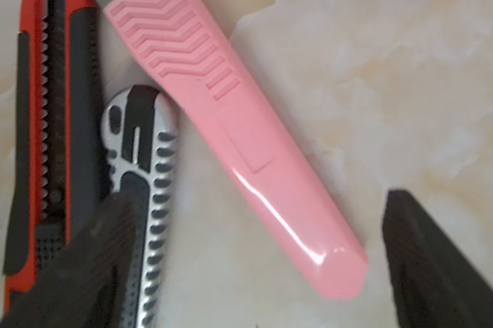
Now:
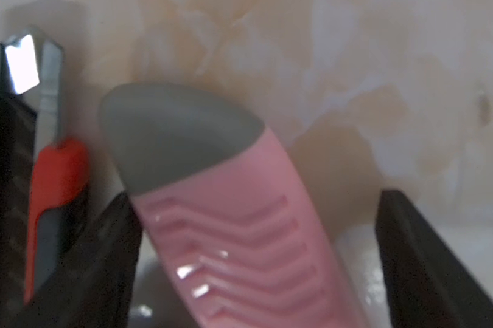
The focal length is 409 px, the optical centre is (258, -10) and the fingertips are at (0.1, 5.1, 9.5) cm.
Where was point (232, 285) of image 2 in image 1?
[160, 42]
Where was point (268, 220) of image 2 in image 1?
[172, 3]
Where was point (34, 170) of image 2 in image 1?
[66, 3]
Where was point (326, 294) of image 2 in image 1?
[210, 38]
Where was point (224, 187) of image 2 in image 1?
out of view
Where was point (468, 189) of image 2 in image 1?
out of view
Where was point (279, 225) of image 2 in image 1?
[178, 4]
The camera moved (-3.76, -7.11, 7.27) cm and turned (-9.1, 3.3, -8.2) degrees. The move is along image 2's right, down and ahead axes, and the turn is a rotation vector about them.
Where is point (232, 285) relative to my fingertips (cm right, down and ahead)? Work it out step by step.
In image 1: (160, 42)
Lens distortion: small
Corrected for the turn = (160, 42) rotated by (9.1, -3.3, 8.2) degrees = (133, -39)
Parallax in y = -39 - 285 = -324 px
Pixels from centre = -39 - (-10) = -29 px
Depth = (focal length * move down - pixels from centre * move ahead) / parallax = (409 * (-7.11) - (-29) * 7.27) / (-324) = (-2907.99 - (-210.83)) / (-324) = -2697.16 / (-324) = 8.3 cm
Right of the camera: about -0.5 cm
Down from the camera: about 5.6 cm
From the fingertips = (right, down, depth) - fingertips = (-0.5, 5.6, 8.3) - (0.1, 5.1, 9.5) = (-0.6, 0.5, -1.2) cm
If I closed now, would that point be between the fingertips? yes
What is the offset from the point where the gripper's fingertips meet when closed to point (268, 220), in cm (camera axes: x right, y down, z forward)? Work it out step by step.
In image 1: (172, 3)
Lens distortion: small
Corrected for the turn = (172, 3) rotated by (9.1, -3.3, 8.2) degrees = (150, -77)
Parallax in y = -77 - 220 = -297 px
Pixels from centre = -77 - (-10) = -67 px
Depth = (focal length * move down - pixels from centre * move ahead) / parallax = (409 * (-7.11) - (-67) * 7.27) / (-297) = (-2907.99 - (-487.09)) / (-297) = -2420.9 / (-297) = 8.2 cm
Right of the camera: about 0.2 cm
Down from the camera: about 4.3 cm
From the fingertips = (right, down, depth) - fingertips = (0.2, 4.3, 8.2) - (0.1, 5.1, 9.5) = (0.1, -0.8, -1.3) cm
If I closed now, would that point be between the fingertips? maybe
